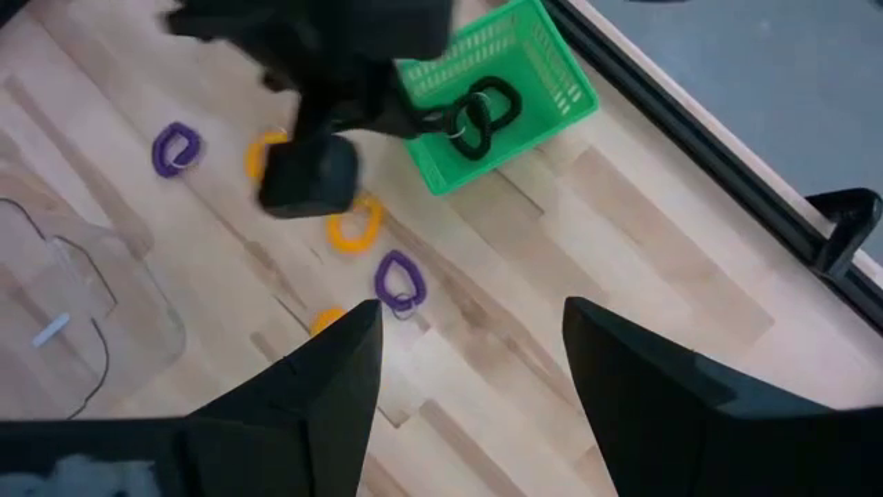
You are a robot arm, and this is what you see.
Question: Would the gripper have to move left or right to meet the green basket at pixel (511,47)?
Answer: right

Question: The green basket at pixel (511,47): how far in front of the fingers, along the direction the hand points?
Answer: 35.6 cm

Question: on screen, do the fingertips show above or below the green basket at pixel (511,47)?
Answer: below

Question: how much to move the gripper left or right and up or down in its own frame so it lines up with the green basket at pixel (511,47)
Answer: right by 5.5 cm, up by 8.2 cm

